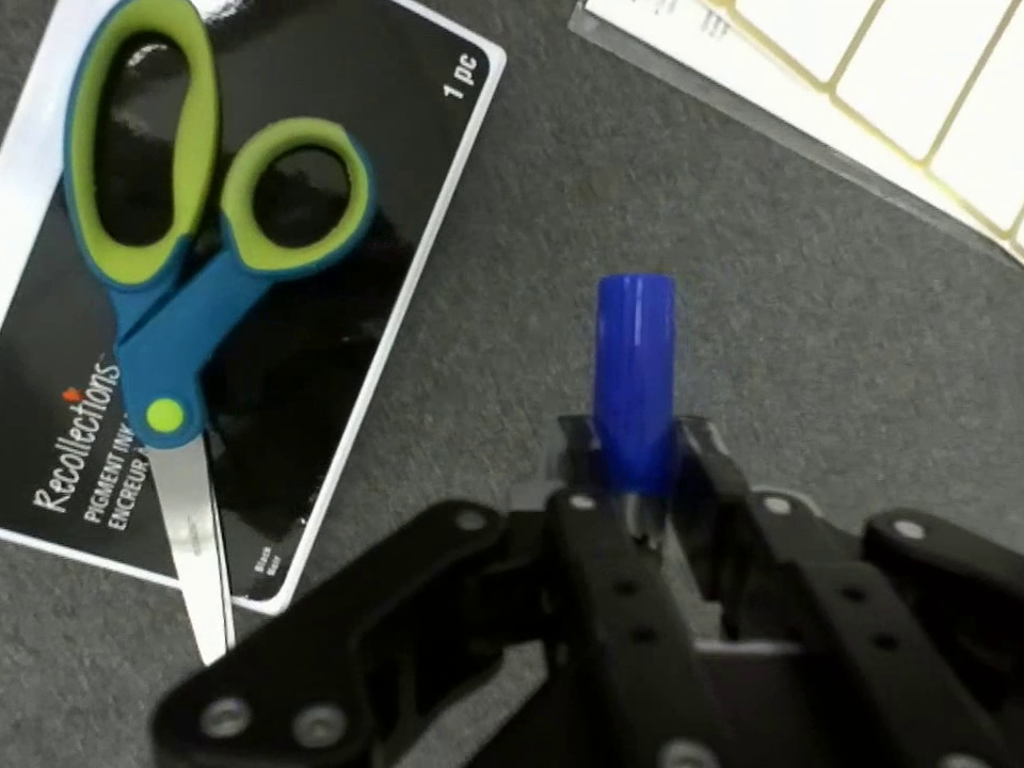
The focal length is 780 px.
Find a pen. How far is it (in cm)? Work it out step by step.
Pixel: (636, 379)
Edges: (592, 411), (672, 411)
Apparent span = 672 - 592 = 80 px
Actual span ≈ 1.6 cm
Distance from the camera = focal length × actual span / apparent span = 780 × 1.6 / 80 = 15.6 cm
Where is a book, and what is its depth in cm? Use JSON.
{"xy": [319, 374], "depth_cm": 24.4}
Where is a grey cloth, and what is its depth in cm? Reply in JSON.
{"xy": [829, 320], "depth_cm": 30.5}
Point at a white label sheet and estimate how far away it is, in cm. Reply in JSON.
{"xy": [948, 96], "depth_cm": 30.2}
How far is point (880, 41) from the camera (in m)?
0.291
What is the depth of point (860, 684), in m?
0.081
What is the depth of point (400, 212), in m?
0.243
